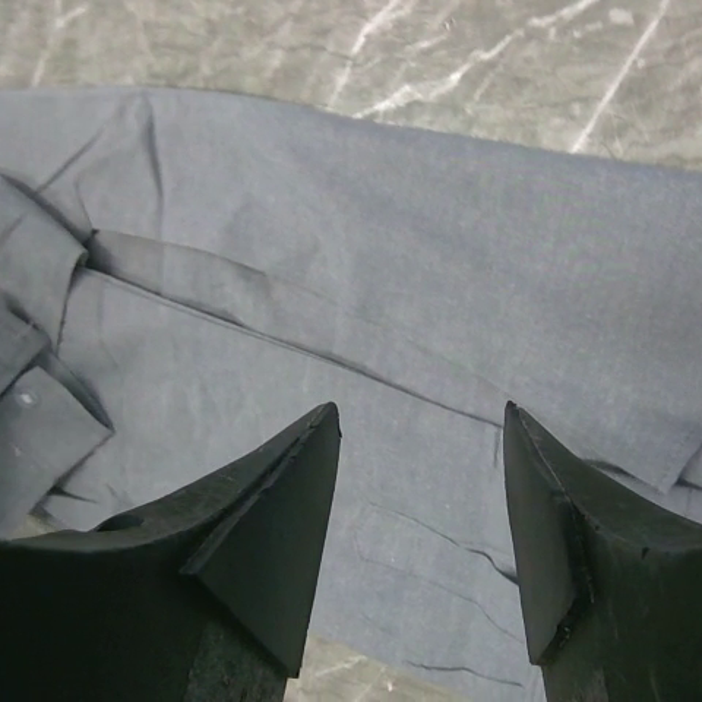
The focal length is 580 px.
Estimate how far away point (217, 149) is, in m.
0.28
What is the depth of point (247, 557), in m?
0.08
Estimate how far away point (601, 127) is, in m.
0.21
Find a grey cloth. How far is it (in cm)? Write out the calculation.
Pixel: (291, 256)
Endpoints: (367, 653), (449, 136)
Apparent size = sqrt((449 - 367)^2 + (653 - 136)^2) = 523 px
Actual size: about 24.9 cm
Distance = focal length * actual size / apparent size = 580 * 24.9 / 523 = 27.6 cm
